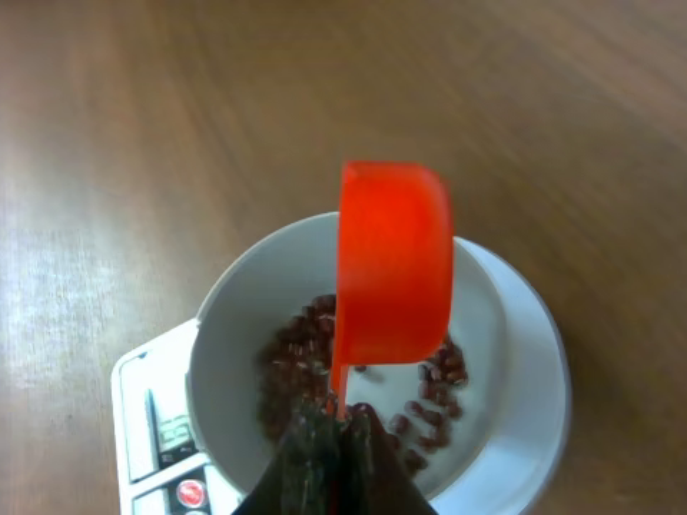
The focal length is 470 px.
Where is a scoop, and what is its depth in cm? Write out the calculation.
Position in the image: (394, 283)
Opposite edges: (337, 288), (451, 294)
Apparent span = √((451 - 337)² + (294 - 288)²) = 114 px
Physical span ≈ 2.5 cm
Distance from the camera = focal length · physical span / apparent span = 470 · 2.5 / 114 = 10.3 cm
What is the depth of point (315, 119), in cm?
37.1
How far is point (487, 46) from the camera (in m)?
0.380
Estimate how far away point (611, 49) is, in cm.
35.1
